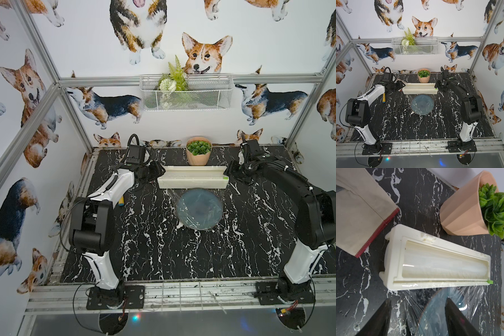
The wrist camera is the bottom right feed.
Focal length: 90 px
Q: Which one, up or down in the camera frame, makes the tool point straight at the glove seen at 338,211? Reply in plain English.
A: The gripper should go up.
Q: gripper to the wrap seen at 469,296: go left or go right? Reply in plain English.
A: It's right for the wrap seen at 469,296.
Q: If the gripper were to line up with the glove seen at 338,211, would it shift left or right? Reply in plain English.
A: left
